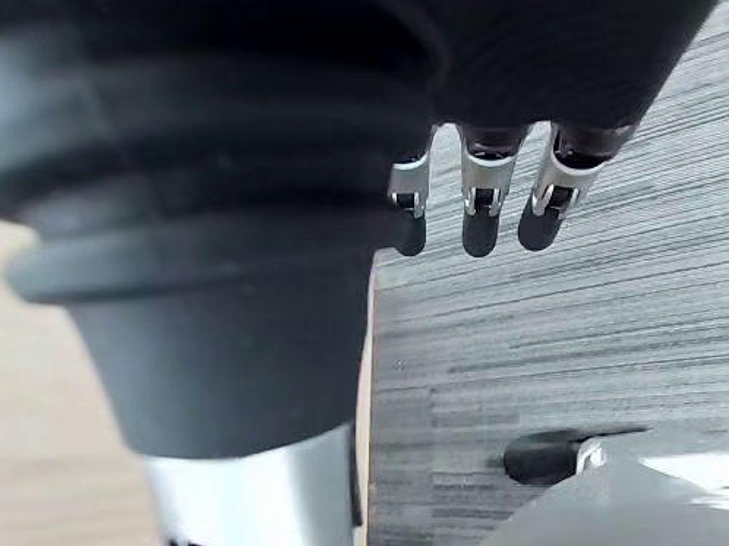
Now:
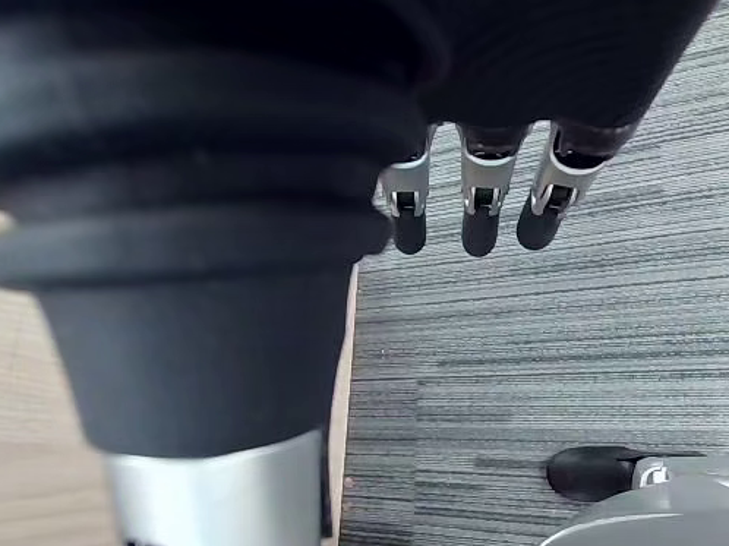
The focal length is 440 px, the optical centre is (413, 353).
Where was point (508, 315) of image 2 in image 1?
[512, 319]
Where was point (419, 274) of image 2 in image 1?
[429, 288]
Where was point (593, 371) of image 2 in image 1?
[594, 366]
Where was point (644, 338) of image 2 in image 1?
[643, 331]
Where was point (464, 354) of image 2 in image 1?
[472, 359]
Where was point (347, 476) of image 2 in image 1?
[371, 483]
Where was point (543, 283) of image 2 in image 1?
[544, 285]
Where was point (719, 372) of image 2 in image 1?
[718, 358]
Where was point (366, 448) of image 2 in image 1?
[387, 456]
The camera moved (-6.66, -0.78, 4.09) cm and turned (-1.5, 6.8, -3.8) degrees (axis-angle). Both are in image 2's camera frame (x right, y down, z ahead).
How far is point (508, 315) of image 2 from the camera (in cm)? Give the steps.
Match in image 1: (512, 319)
Lens distortion: small
Without the rotation = (512, 319) rotated by (1.5, -6.8, 3.8) degrees = (461, 313)
Shift in x = 461 - 508 = -47 px
Pixels from centre = 461 - 413 = 48 px
Depth = (focal length * move right - pixels from centre * move ahead) / shift = (440 * (-6.66) - 48 * 4.09) / (-47) = (-2930.4 - 196.32) / (-47) = -3126.72 / (-47) = 66.5 cm
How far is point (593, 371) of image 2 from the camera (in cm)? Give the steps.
Match in image 1: (594, 366)
Lens distortion: small
Without the rotation = (594, 366) rotated by (1.5, -6.8, 3.8) degrees = (535, 364)
Shift in x = 535 - 593 = -58 px
Pixels from centre = 535 - 413 = 122 px
Depth = (focal length * move right - pixels from centre * move ahead) / shift = (440 * (-6.66) - 122 * 4.09) / (-58) = (-2930.4 - 498.98) / (-58) = -3429.38 / (-58) = 59.1 cm
